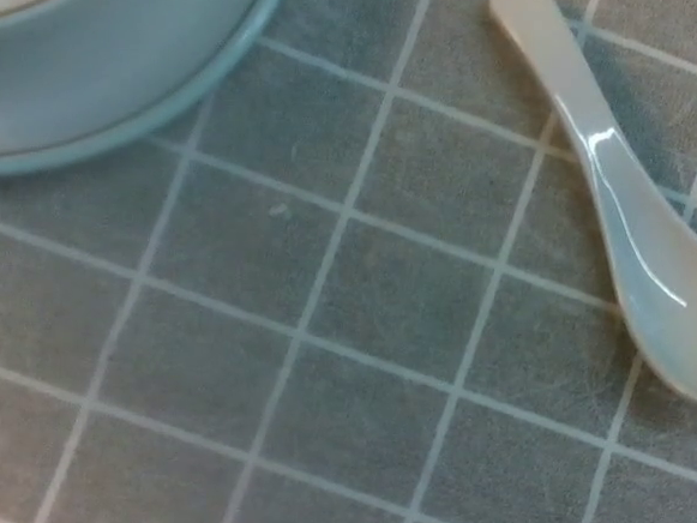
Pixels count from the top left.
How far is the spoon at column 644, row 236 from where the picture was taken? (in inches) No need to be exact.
12in
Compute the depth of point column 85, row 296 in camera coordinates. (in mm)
326mm
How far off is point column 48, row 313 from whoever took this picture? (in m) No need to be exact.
0.33m
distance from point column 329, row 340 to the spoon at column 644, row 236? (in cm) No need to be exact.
10cm
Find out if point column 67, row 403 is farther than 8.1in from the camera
Yes
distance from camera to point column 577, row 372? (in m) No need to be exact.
0.32m
